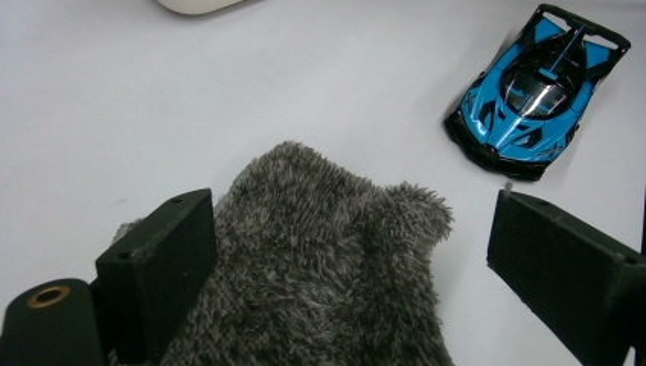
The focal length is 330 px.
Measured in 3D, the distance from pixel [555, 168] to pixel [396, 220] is 14.9 centimetres.
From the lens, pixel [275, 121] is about 21.4 centimetres away.
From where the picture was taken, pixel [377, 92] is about 23.5 centimetres away.
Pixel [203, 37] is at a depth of 25.0 centimetres.
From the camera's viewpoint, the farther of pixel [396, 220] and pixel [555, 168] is pixel [555, 168].
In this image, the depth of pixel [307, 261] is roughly 14.1 centimetres.
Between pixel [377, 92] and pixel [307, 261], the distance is 14.3 centimetres.
